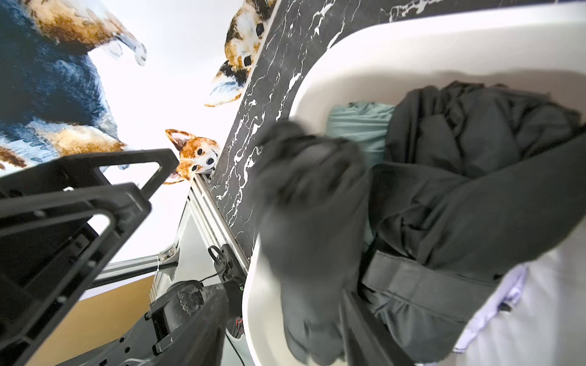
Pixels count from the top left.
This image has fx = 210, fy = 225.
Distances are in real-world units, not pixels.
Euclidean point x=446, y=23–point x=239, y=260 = 40.7 centimeters
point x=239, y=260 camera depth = 40.4 centimeters
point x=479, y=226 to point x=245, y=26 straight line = 47.5 centimeters
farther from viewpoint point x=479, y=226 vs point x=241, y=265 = point x=241, y=265
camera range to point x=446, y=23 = 10.3 centimeters
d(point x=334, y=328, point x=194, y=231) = 49.0 centimeters
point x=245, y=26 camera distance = 40.9 centimeters
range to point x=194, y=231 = 53.6 centimeters
